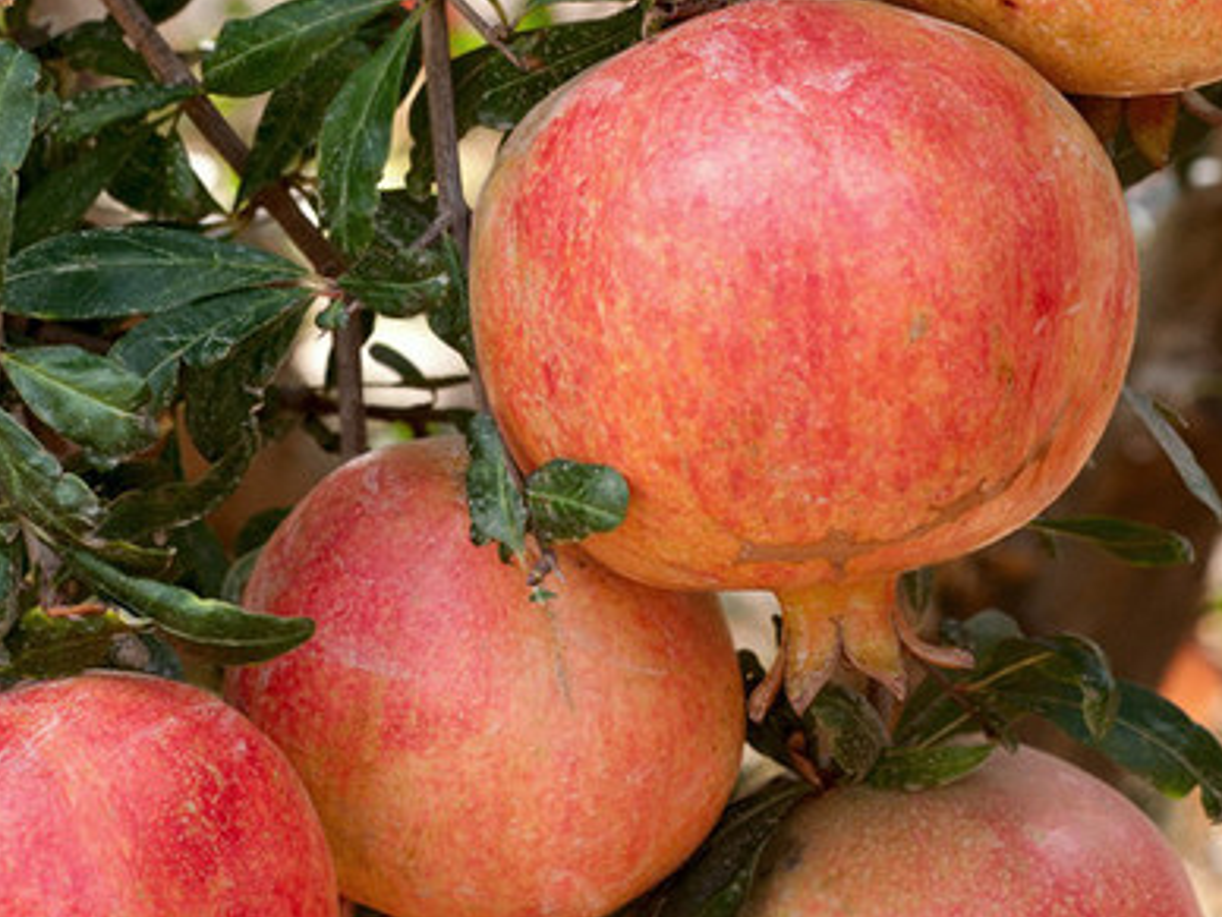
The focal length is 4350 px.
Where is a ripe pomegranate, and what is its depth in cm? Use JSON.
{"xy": [807, 304], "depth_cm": 57.5}
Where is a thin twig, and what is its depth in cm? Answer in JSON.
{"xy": [137, 39], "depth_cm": 65.4}
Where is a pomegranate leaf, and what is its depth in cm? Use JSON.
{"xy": [697, 896], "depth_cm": 67.4}
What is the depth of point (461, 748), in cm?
62.1
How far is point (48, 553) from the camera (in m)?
0.609
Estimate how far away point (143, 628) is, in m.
0.602
